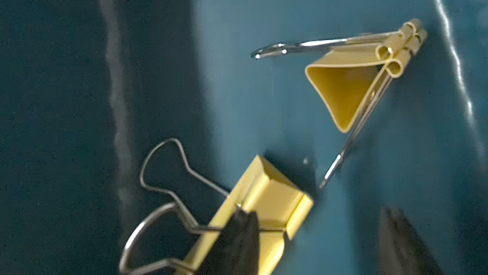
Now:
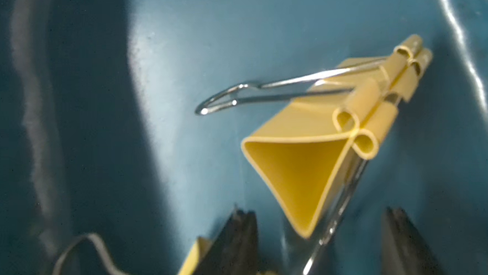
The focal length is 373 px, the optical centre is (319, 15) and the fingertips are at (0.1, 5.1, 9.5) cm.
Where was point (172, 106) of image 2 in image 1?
[223, 55]
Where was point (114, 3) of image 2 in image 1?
out of view
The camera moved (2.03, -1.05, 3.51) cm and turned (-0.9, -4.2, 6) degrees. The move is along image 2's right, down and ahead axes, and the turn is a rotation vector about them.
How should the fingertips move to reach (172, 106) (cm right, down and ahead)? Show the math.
In image 1: (223, 55)
Lens distortion: small
Without the rotation = (223, 55) rotated by (0.9, 4.2, -6) degrees = (256, 57)
Disparity in x = 256 − 172 = 84 px
Pixels from centre = 256 − 319 = -63 px
Depth = (focal length × move right − pixels from centre × move ahead) / disparity = (373 × 2.03 − (-63) × 3.51) / 84 = (757.19 − (-221.13)) / 84 = 978.32 / 84 = 11.6 cm
Right of the camera ≈ -4.6 cm
Down from the camera ≈ 2.6 cm
Offset = (right, down, depth) − fingertips = (-4.6, 2.6, 11.6) − (0.1, 5.1, 9.5) = (-4.7, -2.5, 2.1) cm
If I closed now, would that point be between the fingertips? no
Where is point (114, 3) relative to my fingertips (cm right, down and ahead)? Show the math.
In image 1: out of view, so can't triangulate
Estimated depth ≈ 12.1 cm
Right of the camera = (x − centre x) × depth / focal length = (114 − 319) × 12.1 / 373 = -6.7 cm
Down from the camera = (y − centre y) × depth / focal length = (3 − 15) × 12.1 / 373 = -0.4 cm
Offset = (right, down, depth) − fingertips = (-6.7, -0.4, 12.1) − (0.1, 5.1, 9.5) = (-6.8, -5.5, 2.6) cm
If I closed now, would that point be between the fingertips? no
